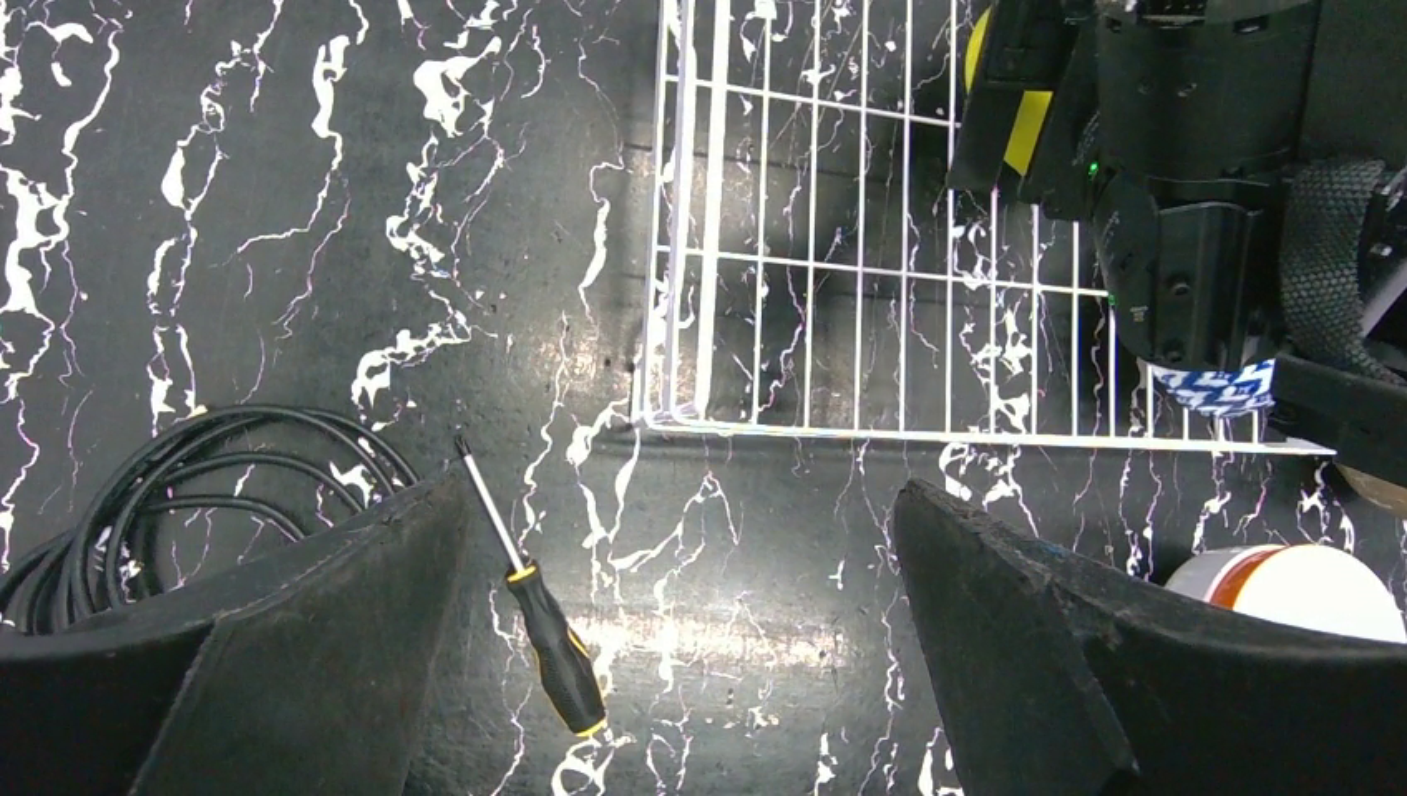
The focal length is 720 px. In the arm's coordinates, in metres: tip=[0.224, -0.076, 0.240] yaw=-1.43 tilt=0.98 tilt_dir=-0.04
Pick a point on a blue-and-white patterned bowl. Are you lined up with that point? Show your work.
Blue-and-white patterned bowl: at (1220, 390)
Where the gripper would land, going straight down: (573, 473)
Gap right in the image ≈ 0.340 m
Gap up in the image ≈ 0.045 m
Image right, in the arm's axes = (cos(yaw), sin(yaw)) = (cos(-1.43), sin(-1.43)) = (0.140, -0.990)
Image up, in the arm's axes = (-sin(yaw), cos(yaw)) = (0.990, 0.140)
Move = gap right × image right + gap up × image up = 0.340 × (0.140, -0.990) + 0.045 × (0.990, 0.140) = (0.092, -0.330) m
Target = tip + move = (0.224, -0.076) + (0.092, -0.330) = (0.316, -0.406) m
Distance to move = √(0.092² + (-0.330)²) = 0.343 m
Lined up (within 0.02 m)? 0.343 ≥ 0.02, so no
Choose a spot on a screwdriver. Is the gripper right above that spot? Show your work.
Screwdriver: at (535, 617)
Where the gripper would land, going straight down: (573, 473)
Gap right in the image ≈ -0.019 m
Gap up in the image ≈ -0.069 m
Image right, in the arm's axes = (cos(yaw), sin(yaw)) = (cos(-1.43), sin(-1.43)) = (0.140, -0.990)
Image up, in the arm's axes = (-sin(yaw), cos(yaw)) = (0.990, 0.140)
Move = gap right × image right + gap up × image up = -0.019 × (0.140, -0.990) + (-0.069) × (0.990, 0.140) = (-0.071, 0.009) m
Target = tip + move = (0.224, -0.076) + (-0.071, 0.009) = (0.153, -0.067) m
Distance to move = √((-0.071)² + 0.009²) = 0.072 m
Lined up (within 0.02 m)? 0.072 ≥ 0.02, so no
